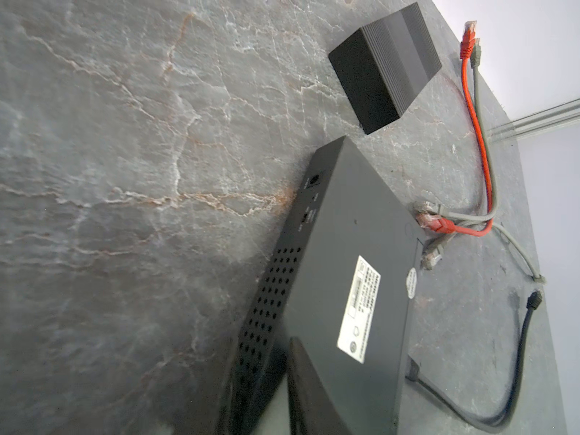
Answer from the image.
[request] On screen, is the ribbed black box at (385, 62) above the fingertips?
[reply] yes
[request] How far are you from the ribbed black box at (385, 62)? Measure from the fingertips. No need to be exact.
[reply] 20cm
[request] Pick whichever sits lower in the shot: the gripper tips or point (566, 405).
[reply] point (566, 405)
